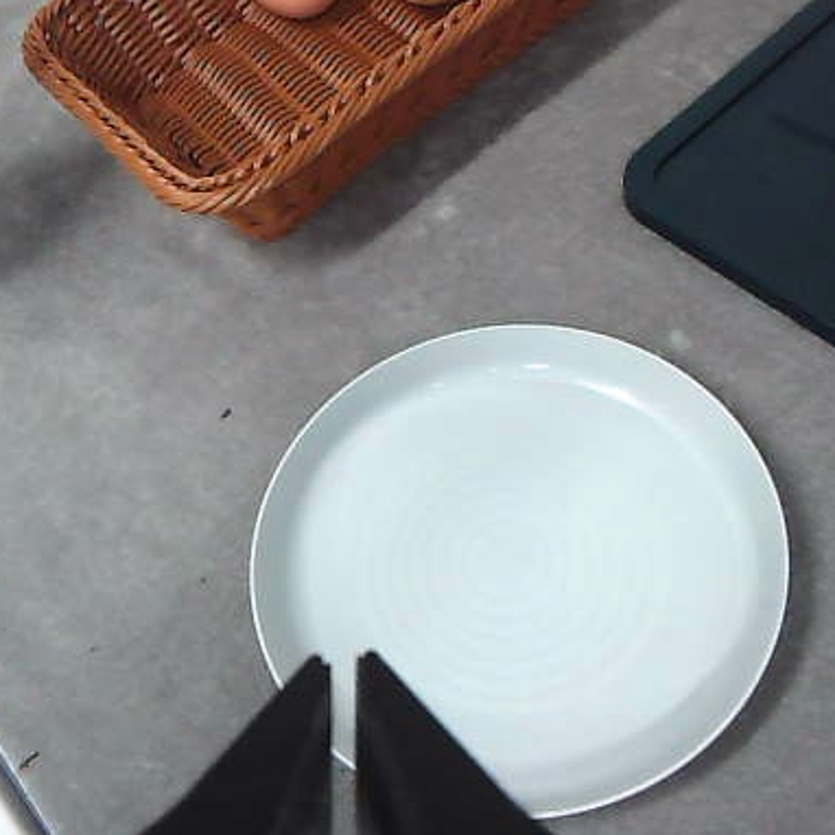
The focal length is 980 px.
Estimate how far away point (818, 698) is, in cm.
31.2
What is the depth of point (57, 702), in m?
0.379
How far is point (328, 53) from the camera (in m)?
0.509
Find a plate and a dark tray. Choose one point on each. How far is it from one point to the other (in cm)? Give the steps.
Plate: pixel (523, 512), depth ≈ 36.4 cm
Dark tray: pixel (770, 180), depth ≈ 40.6 cm
Offset in the image plane ≈ 17.2 cm
Depth offset = 40.6 - 36.4 = 4.2 cm
Straight-line distance = √(offset in the image plane² + depth offset²) = √(17.2² + 4.2²) = 17.7 cm
